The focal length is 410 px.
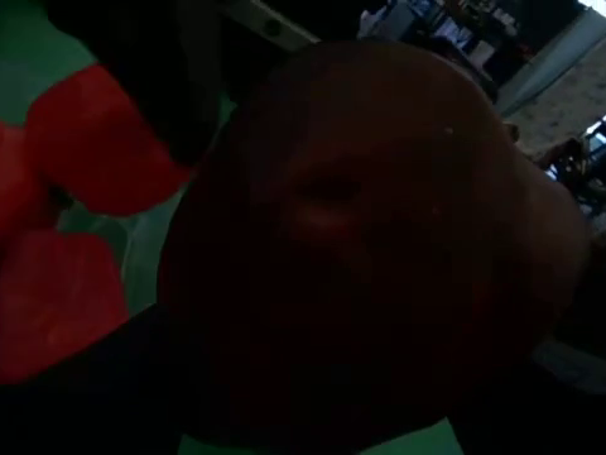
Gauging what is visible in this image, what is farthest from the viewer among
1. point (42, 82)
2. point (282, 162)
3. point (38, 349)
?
point (42, 82)

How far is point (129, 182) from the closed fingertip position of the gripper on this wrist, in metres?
0.13

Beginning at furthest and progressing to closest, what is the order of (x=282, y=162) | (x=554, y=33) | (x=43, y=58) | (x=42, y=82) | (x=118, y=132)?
(x=554, y=33) → (x=43, y=58) → (x=42, y=82) → (x=118, y=132) → (x=282, y=162)

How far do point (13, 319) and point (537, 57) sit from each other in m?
5.73

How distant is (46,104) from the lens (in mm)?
194

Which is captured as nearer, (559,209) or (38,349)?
(559,209)

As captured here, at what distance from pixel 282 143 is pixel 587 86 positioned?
5.83m

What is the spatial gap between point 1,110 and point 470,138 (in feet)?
0.87

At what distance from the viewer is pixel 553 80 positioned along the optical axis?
4.91m

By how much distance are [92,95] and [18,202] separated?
63 mm

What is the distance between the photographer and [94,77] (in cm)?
19.3

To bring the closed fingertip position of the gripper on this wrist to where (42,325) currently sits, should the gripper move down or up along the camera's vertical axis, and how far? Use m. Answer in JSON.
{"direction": "down", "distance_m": 0.021}

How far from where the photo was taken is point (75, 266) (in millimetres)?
175

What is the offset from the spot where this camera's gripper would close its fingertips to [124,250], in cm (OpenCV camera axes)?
(-13.0, -0.3, 17.2)

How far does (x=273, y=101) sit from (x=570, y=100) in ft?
19.19

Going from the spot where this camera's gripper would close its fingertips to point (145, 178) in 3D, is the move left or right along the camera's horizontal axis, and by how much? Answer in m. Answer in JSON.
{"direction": "left", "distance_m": 0.082}

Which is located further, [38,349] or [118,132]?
[118,132]

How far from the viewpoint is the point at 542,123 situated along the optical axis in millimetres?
5044

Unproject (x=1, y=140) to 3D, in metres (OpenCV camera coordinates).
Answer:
(-0.149, -0.043, 0.190)

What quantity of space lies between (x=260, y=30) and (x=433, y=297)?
4.66 inches

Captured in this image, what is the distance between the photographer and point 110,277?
0.18 m

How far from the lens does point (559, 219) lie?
0.07 meters

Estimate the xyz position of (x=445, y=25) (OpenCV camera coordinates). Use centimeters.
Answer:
(162.0, -231.2, 481.0)

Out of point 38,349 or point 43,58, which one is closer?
point 38,349

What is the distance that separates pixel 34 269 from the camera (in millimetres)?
166

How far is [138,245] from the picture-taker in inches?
11.51

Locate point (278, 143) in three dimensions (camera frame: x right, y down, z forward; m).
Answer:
(-0.004, -0.012, 0.060)
